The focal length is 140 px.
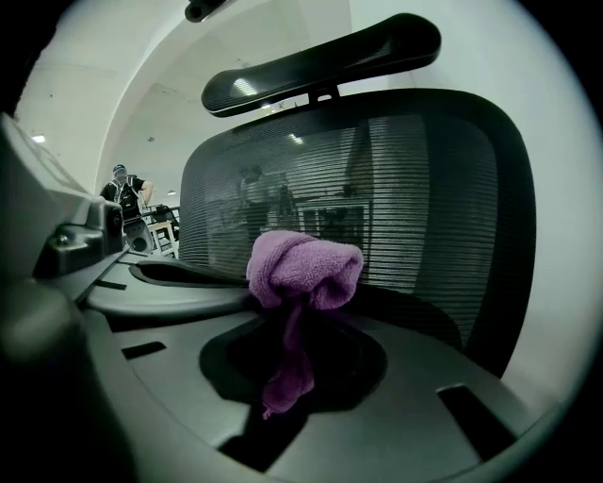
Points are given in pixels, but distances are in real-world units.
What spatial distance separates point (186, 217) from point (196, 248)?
0.229 ft

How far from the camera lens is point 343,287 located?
0.091 meters

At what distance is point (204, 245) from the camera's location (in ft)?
0.615

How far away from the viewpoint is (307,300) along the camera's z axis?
9.4 cm

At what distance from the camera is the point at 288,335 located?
0.302 ft

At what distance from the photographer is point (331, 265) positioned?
0.272ft

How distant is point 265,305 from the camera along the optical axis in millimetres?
89

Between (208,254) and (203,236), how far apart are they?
30mm

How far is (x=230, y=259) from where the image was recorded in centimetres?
16.7

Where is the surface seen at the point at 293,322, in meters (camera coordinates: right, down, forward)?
(-0.002, 0.060, 0.093)

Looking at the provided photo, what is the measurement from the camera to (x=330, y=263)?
0.083 meters

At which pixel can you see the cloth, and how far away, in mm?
(303, 268), 84 mm

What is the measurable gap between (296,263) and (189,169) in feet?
0.982

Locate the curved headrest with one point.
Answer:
[320,60]

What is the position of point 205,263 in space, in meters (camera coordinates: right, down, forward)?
(-0.131, 0.037, 0.183)
